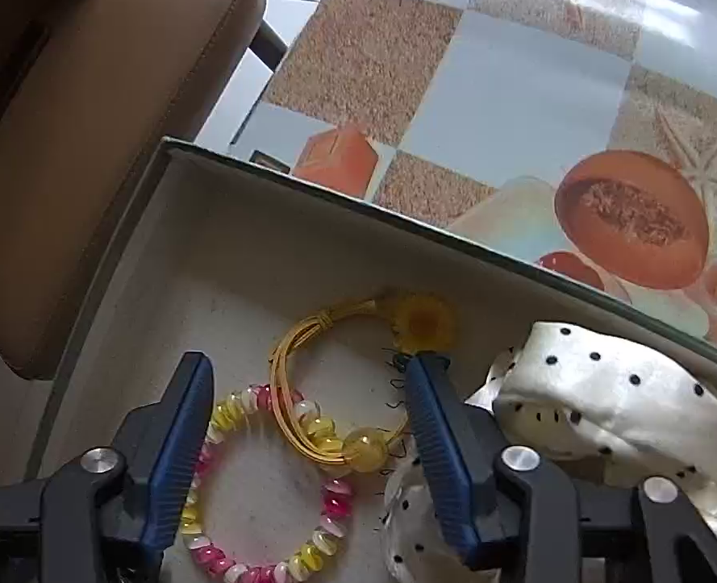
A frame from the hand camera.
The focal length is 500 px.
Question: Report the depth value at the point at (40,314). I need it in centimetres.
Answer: Its depth is about 39.8 centimetres.

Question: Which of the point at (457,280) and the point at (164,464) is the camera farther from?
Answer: Probably the point at (457,280).

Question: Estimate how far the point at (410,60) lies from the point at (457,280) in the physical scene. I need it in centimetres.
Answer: Roughly 8.8 centimetres.

